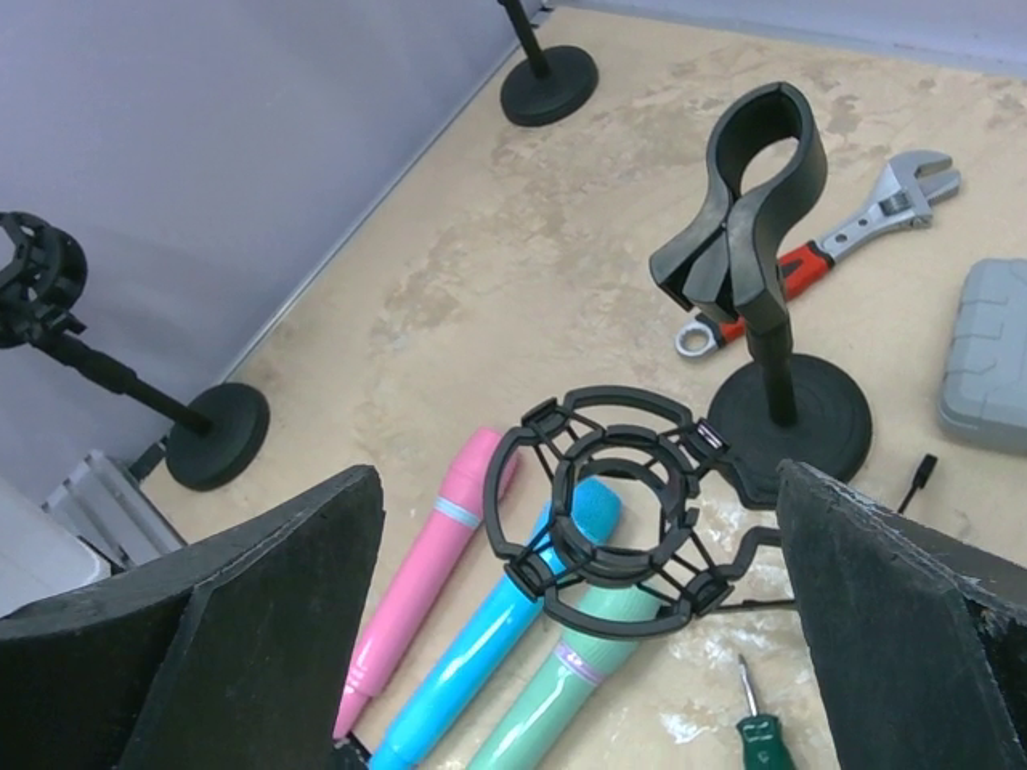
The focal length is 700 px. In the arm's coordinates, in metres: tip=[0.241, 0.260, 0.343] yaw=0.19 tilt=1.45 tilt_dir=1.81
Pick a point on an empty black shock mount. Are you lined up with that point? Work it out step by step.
Empty black shock mount: pixel (612, 514)
Spot straight below the gripper: (758, 745)
Error right in the picture ≈ -0.075 m
Error up in the picture ≈ 0.144 m
Picture right, in the arm's axes = (cos(yaw), sin(yaw)) = (cos(0.19), sin(0.19)) = (0.982, 0.189)
Picture up, in the arm's axes = (-sin(yaw), cos(yaw)) = (-0.189, 0.982)
Move = error right * picture right + error up * picture up = -0.075 * (0.982, 0.189) + 0.144 * (-0.189, 0.982) = (-0.101, 0.127) m
New position = tip + move = (0.241, 0.260) + (-0.101, 0.127) = (0.140, 0.387) m
Length of the move = sqrt((-0.101)^2 + 0.127^2) = 0.162 m
Lined up (within 0.02 m)? 0.162 >= 0.02, so no
